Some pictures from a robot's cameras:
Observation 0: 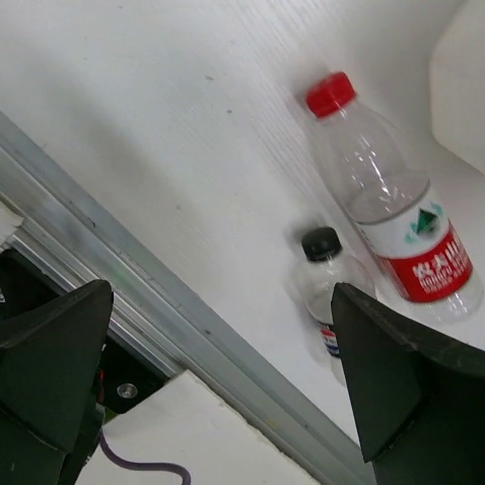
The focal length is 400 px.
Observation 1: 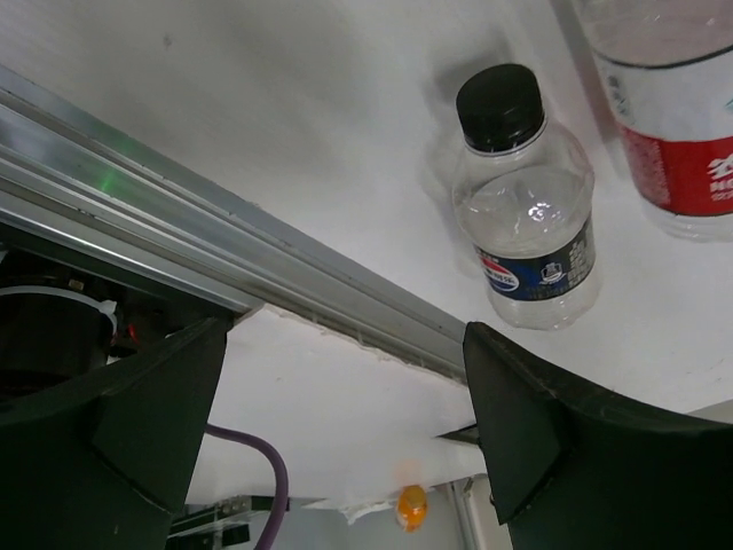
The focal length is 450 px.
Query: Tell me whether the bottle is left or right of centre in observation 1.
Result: right
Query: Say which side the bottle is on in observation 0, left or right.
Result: right
